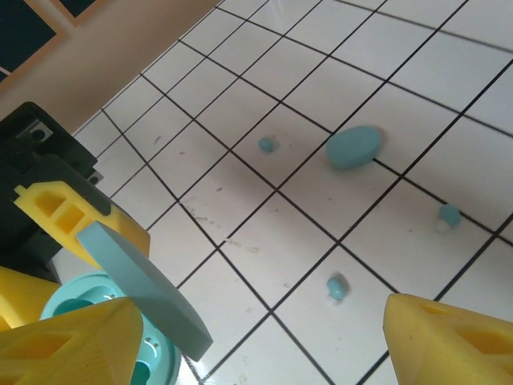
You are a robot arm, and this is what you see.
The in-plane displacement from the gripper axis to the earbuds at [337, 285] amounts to 0.075 m right and 0.140 m down.
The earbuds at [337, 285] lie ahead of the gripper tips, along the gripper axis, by 0.165 m.
